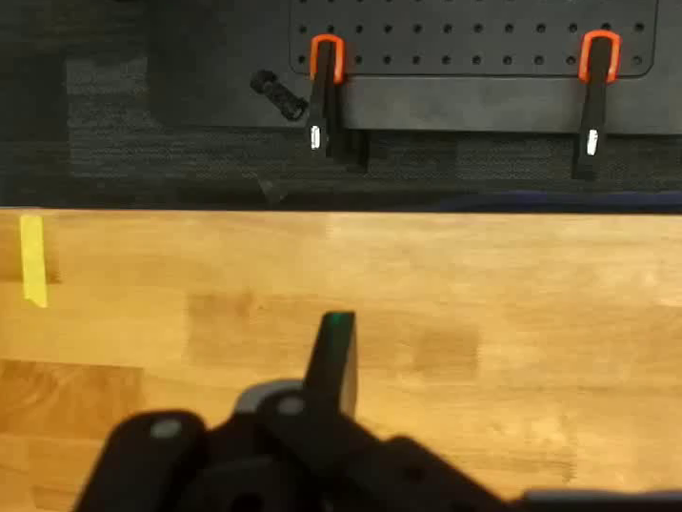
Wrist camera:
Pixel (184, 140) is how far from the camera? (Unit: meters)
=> 1.625 m or so.
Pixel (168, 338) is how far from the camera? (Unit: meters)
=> 0.675 m or so.
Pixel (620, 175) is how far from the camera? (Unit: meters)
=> 1.353 m or so.
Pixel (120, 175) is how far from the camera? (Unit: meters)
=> 1.688 m or so.
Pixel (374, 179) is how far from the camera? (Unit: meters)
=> 1.489 m or so.
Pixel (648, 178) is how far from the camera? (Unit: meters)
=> 1.336 m or so.
